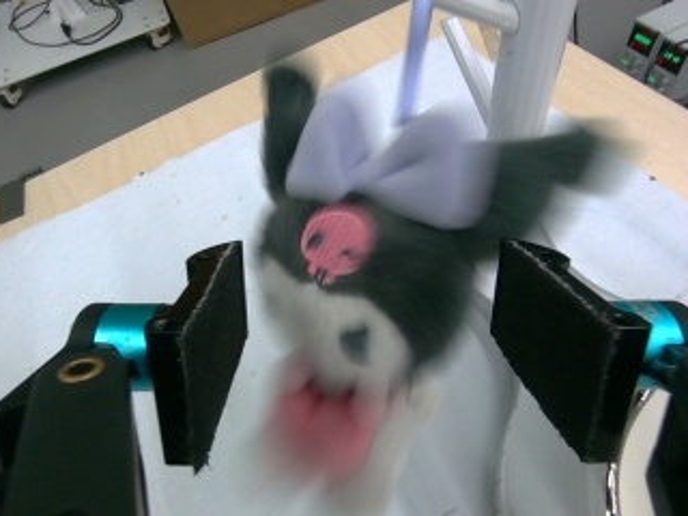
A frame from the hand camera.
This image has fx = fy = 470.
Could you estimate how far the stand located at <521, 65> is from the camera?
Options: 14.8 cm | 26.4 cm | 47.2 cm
14.8 cm
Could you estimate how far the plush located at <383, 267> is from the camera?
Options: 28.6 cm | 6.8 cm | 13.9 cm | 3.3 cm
13.9 cm
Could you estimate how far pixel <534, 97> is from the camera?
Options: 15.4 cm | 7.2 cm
15.4 cm
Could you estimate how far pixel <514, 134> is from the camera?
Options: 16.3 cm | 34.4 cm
16.3 cm
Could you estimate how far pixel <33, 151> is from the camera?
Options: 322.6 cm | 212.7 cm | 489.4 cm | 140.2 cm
140.2 cm
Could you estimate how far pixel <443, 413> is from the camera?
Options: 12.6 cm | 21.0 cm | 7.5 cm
21.0 cm
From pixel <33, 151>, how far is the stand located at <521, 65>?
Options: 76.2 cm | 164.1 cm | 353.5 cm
164.1 cm
